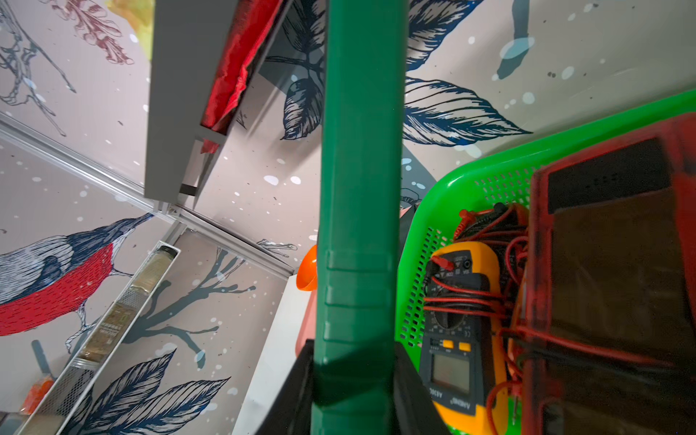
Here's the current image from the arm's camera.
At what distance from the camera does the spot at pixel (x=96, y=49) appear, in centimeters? I'd say 38.2 cm.
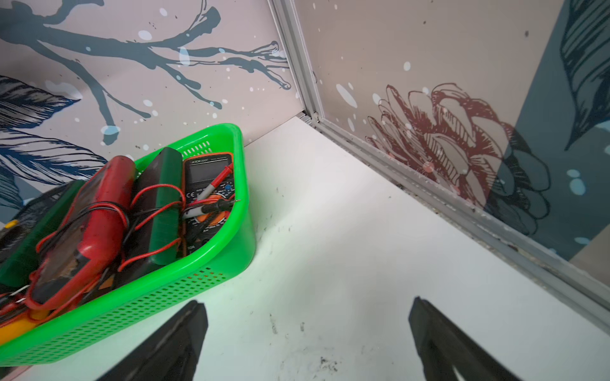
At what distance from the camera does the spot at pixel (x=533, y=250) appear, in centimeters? I'd say 24.2 cm.
